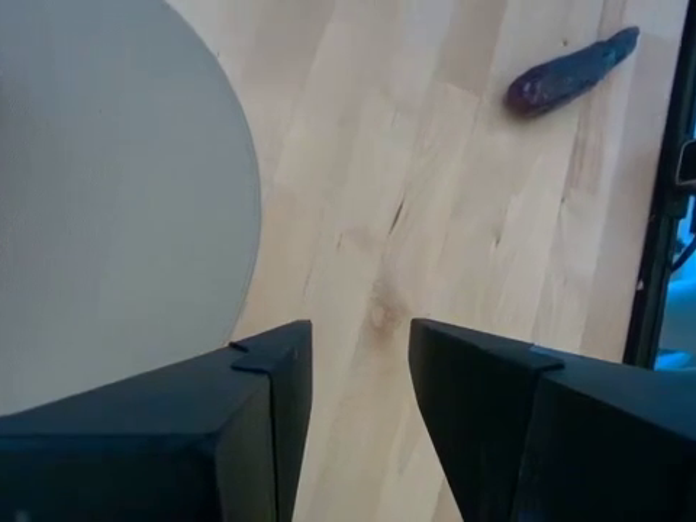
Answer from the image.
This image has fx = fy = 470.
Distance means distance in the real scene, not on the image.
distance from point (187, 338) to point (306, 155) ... 16 centimetres
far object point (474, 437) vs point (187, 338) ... point (187, 338)
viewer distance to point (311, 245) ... 34 centimetres
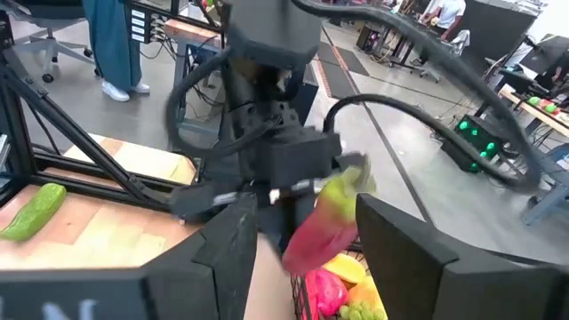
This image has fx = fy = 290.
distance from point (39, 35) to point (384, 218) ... 323 centimetres
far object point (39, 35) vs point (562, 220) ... point (562, 220)
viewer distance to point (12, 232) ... 44 centimetres
